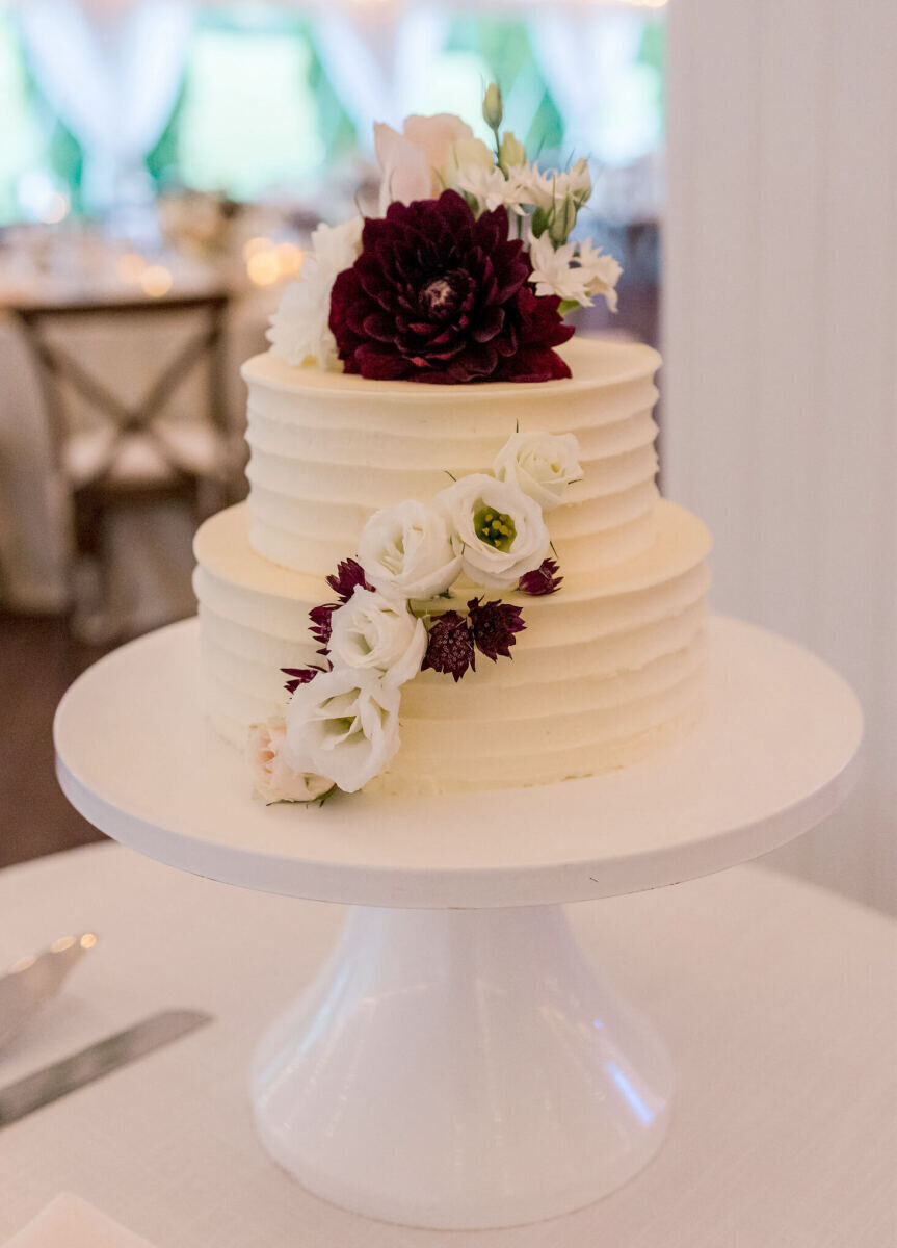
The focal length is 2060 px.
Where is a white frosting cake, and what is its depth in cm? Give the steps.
Position in the image: (573, 635)
Endpoints: (217, 516), (704, 631)
Apparent size = √((704 − 217)² + (631 − 516)²) = 500 px
Real size ≈ 20.1 cm
Depth = focal length × real size / apparent size = 2060 × 20.1 / 500 = 82.8 cm
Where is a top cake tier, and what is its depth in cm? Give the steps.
Position in the image: (446, 439)
Endpoints: (251, 462), (652, 443)
Apparent size = √((652 − 251)² + (462 − 443)²) = 401 px
Real size ≈ 16.2 cm
Depth = focal length × real size / apparent size = 2060 × 16.2 / 401 = 83.2 cm
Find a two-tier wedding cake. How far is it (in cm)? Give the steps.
Position in the image: (449, 501)
Endpoints: (440, 791), (490, 93)
Apparent size = √((490 − 440)² + (791 − 93)²) = 700 px
Real size ≈ 28.0 cm
Depth = focal length × real size / apparent size = 2060 × 28.0 / 700 = 82.4 cm
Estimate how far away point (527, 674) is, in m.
0.804
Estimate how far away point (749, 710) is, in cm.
89.8
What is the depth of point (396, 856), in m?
0.756
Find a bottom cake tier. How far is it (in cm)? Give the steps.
Position in the image: (500, 711)
Endpoints: (201, 648), (703, 674)
Apparent size = √((703 − 201)² + (674 − 648)²) = 503 px
Real size ≈ 20.0 cm
Depth = focal length × real size / apparent size = 2060 × 20.0 / 503 = 81.9 cm
